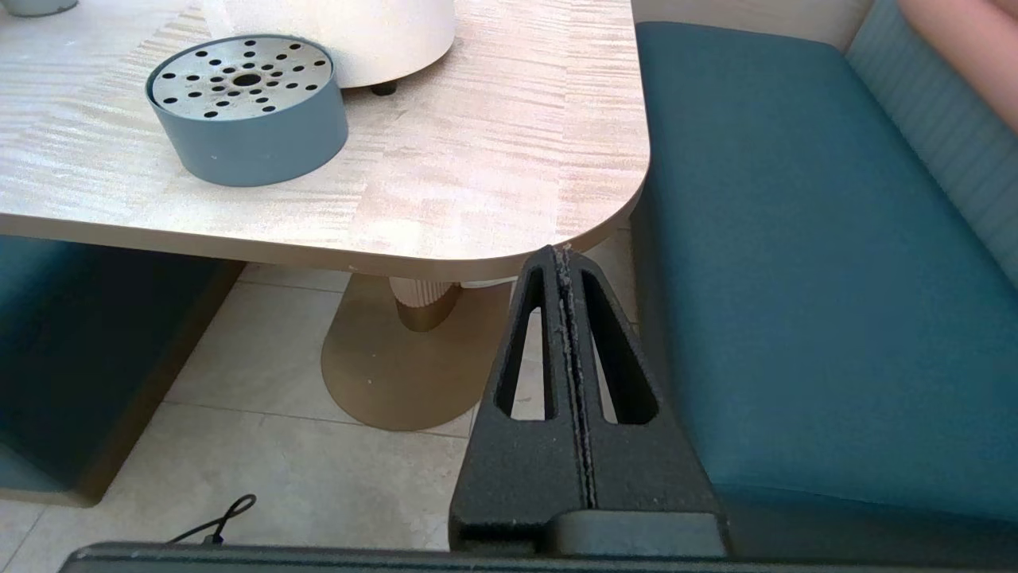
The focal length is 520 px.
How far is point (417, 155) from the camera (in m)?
0.38
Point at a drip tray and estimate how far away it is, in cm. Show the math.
Pixel: (247, 111)
Edges: (165, 131), (339, 88)
Size in pixels = √((339 − 165)² + (131 − 88)²) = 179 px
Actual size ≈ 11.4 cm
Depth = focal length × actual size ÷ size in pixels = 520 × 11.4 ÷ 179 = 33.1 cm
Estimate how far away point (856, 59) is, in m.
1.21
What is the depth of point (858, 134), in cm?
99.7
